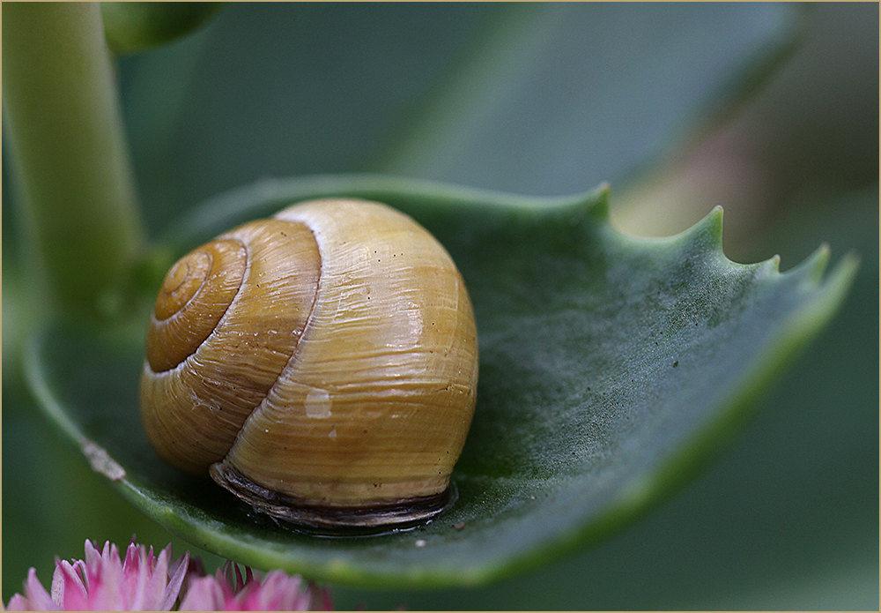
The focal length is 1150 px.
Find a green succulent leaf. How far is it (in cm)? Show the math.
Location: (544, 392)
Edge pixels: (81, 447), (833, 311)
Size in pixels = sqrt((833 - 81)^2 + (447 - 311)^2) = 764 px
Physical size: about 4.6 cm
Distance = focal length * physical size / size in pixels = 1150 * 4.6 / 764 = 6.9 cm
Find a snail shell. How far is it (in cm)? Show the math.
Location: (317, 366)
Edge pixels: (148, 329), (473, 398)
Size in pixels = sqrt((473 - 148)^2 + (398 - 329)^2) = 332 px
Physical size: about 2.0 cm
Distance = focal length * physical size / size in pixels = 1150 * 2.0 / 332 = 6.9 cm
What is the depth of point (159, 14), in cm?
7.3
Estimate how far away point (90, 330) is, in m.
0.09
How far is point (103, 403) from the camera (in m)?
0.08
